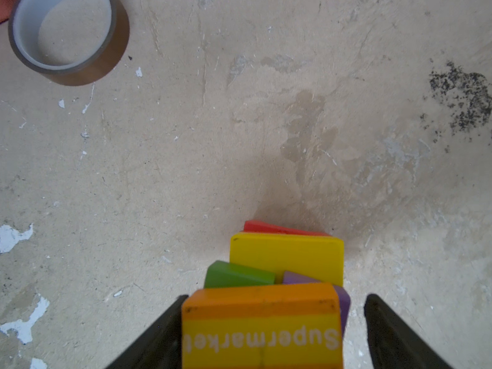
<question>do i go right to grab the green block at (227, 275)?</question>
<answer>no</answer>
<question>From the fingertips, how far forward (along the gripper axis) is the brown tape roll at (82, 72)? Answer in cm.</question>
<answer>roughly 13.8 cm</answer>
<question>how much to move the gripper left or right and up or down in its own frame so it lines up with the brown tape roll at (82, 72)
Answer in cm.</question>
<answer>16.0 cm to the left / 8.8 cm up</answer>
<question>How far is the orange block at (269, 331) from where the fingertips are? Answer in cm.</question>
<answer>roughly 2.9 cm</answer>
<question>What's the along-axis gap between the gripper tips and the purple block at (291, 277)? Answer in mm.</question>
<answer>roughly 11 mm</answer>
